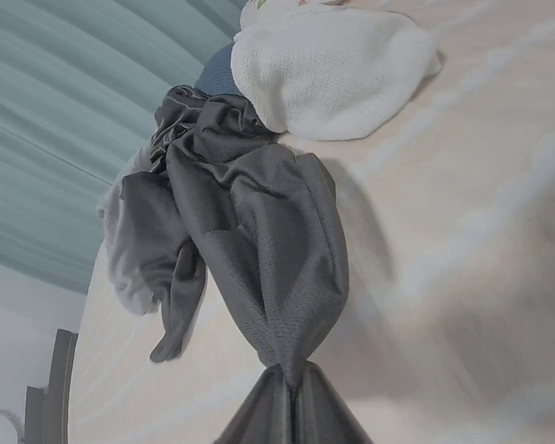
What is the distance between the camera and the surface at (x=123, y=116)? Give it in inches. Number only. 46.8
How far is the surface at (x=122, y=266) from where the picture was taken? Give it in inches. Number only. 10.5
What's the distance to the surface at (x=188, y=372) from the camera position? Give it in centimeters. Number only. 18.6
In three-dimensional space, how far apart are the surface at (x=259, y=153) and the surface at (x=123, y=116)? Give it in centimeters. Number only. 145.5
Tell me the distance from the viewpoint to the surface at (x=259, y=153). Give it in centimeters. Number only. 18.6
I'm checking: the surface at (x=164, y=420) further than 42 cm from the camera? no
